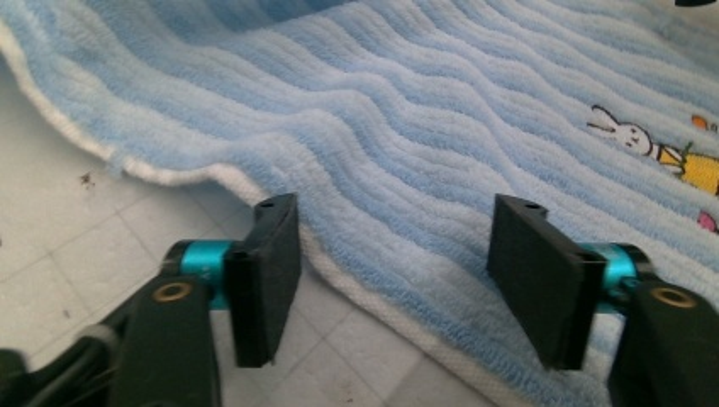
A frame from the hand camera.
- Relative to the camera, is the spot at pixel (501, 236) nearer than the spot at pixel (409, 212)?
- Yes.
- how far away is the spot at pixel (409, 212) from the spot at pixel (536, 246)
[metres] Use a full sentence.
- The spot at pixel (536, 246) and the spot at pixel (409, 212) sit about 0.052 m from each other.
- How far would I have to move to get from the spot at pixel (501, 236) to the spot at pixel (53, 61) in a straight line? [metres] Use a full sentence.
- A string stretched from the spot at pixel (501, 236) to the spot at pixel (53, 61) would measure 0.158 m.
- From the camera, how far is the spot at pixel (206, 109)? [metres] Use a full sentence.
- The spot at pixel (206, 109) appears at a camera distance of 0.127 m.
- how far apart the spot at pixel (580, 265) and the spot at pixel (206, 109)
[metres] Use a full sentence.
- The distance separating the spot at pixel (580, 265) and the spot at pixel (206, 109) is roughly 0.120 m.
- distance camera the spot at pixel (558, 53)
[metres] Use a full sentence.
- From where the picture was taken, the spot at pixel (558, 53) is about 0.184 m away.
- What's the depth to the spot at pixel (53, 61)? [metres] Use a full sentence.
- The camera sees the spot at pixel (53, 61) at a depth of 0.127 m.
